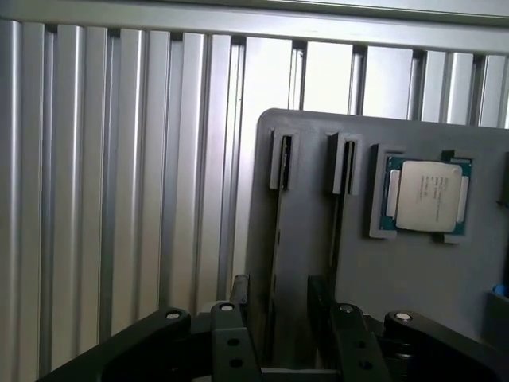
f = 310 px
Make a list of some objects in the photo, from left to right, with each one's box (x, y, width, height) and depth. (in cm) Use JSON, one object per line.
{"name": "gray plastic tray", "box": [247, 110, 262, 257], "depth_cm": 20.0}
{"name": "blue plastic part", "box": [379, 156, 93, 80], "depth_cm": 19.1}
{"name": "CPU processor chip", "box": [380, 157, 92, 78], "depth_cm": 18.7}
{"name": "blue plastic part", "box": [492, 284, 17, 14], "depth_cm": 20.3}

